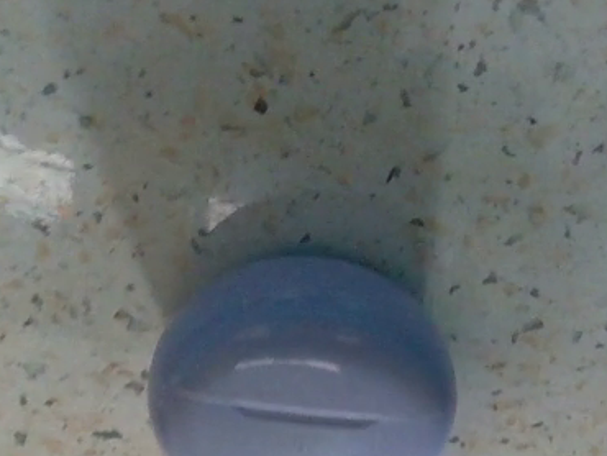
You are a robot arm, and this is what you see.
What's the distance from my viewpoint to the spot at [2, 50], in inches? Depth: 3.5 inches.
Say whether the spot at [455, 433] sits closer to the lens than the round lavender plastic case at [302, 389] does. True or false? false
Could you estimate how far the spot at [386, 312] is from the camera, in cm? Roughly 9.4 centimetres from the viewpoint.
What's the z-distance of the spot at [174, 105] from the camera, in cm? I'd say 9.3 centimetres.
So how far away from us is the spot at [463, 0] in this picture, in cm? Depth: 8.7 centimetres.
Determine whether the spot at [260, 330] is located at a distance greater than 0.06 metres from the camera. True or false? true
